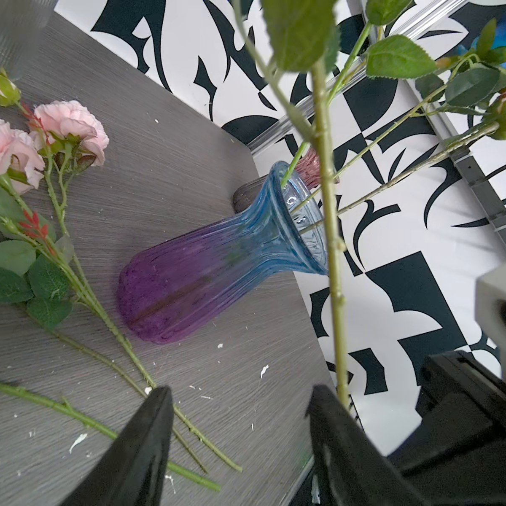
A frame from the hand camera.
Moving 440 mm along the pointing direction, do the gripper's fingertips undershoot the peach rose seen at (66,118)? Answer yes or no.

No

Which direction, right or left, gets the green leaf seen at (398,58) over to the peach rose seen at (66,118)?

Left

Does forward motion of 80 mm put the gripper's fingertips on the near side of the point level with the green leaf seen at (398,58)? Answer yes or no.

Yes

